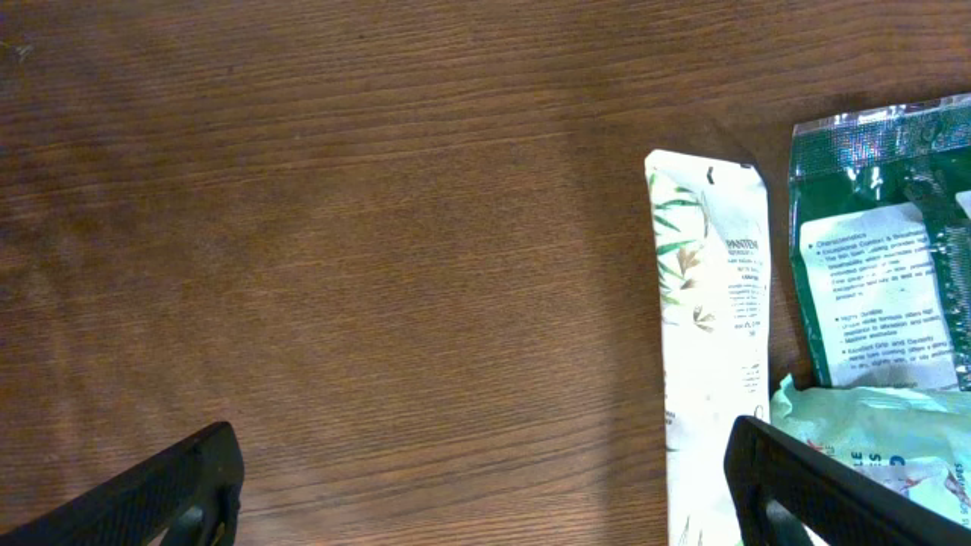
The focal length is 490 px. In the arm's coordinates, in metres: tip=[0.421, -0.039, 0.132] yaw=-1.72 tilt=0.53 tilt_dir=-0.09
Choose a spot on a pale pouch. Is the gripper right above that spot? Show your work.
Pale pouch: at (709, 205)
Where the gripper would land: (494, 366)
Gap right in the image ≈ 0.087 m
Gap up in the image ≈ 0.070 m
Image right, in the arm's axes = (cos(yaw), sin(yaw)) = (cos(-1.72), sin(-1.72)) = (-0.149, -0.989)
Image up, in the arm's axes = (-sin(yaw), cos(yaw)) = (0.989, -0.149)
Move = gap right × image right + gap up × image up = 0.087 × (-0.149, -0.989) + 0.070 × (0.989, -0.149) = (0.056, -0.096) m
New position = tip + move = (0.421, -0.039) + (0.056, -0.096) = (0.477, -0.135) m
Distance to move = √(0.056² + (-0.096)²) = 0.111 m
Lined up (within 0.02 m)? 0.111 ≥ 0.02, so no
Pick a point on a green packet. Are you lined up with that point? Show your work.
Green packet: at (882, 160)
Where the gripper would land: (494, 366)
Gap right in the image ≈ 0.176 m
Gap up in the image ≈ 0.097 m
Image right, in the arm's axes = (cos(yaw), sin(yaw)) = (cos(-1.72), sin(-1.72)) = (-0.149, -0.989)
Image up, in the arm's axes = (-sin(yaw), cos(yaw)) = (0.989, -0.149)
Move = gap right × image right + gap up × image up = 0.176 × (-0.149, -0.989) + 0.097 × (0.989, -0.149) = (0.070, -0.189) m
New position = tip + move = (0.421, -0.039) + (0.070, -0.189) = (0.491, -0.228) m
Distance to move = √(0.070² + (-0.189)²) = 0.202 m
Lined up (within 0.02 m)? 0.202 ≥ 0.02, so no
